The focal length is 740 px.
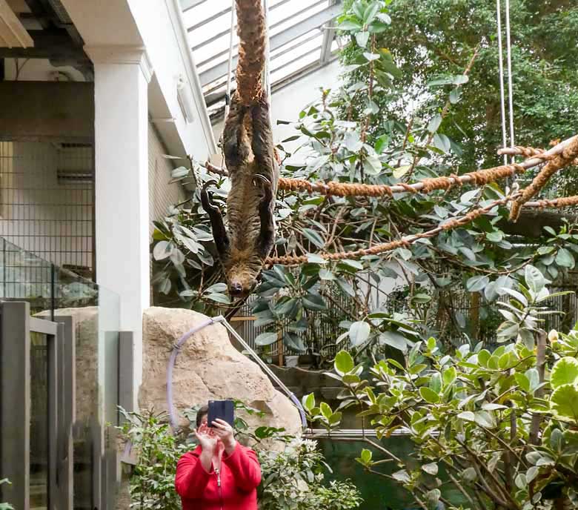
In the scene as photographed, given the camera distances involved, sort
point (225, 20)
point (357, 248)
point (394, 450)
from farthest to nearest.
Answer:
point (225, 20) > point (357, 248) > point (394, 450)

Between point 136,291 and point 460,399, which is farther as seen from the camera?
point 136,291

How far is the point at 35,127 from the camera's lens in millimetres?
4828

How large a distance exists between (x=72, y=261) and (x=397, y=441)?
242 cm

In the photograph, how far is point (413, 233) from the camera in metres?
5.74

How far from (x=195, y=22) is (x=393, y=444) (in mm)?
4101

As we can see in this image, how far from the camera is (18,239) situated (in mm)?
5508

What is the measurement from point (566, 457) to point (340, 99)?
13.4 ft

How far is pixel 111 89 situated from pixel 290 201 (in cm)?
171

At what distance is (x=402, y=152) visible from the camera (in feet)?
18.0

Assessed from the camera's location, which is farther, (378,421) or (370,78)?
(370,78)

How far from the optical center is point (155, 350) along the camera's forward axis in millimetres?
3992

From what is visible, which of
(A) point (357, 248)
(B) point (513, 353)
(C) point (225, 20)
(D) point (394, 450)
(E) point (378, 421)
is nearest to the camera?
(B) point (513, 353)

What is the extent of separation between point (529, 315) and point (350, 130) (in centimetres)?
274

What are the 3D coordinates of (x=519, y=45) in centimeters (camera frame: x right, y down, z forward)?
(241, -219, 774)

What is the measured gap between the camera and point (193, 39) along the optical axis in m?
7.00

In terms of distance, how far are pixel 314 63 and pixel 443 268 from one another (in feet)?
19.0

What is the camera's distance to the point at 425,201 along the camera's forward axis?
17.3 ft

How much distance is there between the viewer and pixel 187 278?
598cm

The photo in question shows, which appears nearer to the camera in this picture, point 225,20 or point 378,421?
point 378,421

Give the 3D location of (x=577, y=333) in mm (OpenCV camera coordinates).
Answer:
(1097, 297, 2814)

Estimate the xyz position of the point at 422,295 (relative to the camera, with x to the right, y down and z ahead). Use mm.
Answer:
(952, 287, 5270)

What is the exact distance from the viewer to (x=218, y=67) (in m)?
8.04
